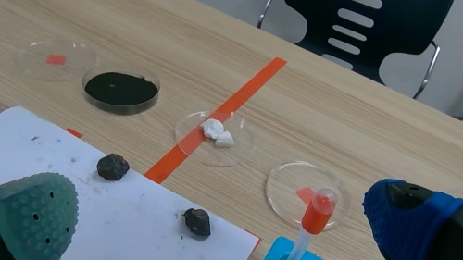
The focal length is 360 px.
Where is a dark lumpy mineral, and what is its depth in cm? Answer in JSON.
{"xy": [113, 167], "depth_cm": 34.2}
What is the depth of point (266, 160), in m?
0.42
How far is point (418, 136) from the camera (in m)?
0.52
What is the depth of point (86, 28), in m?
0.52
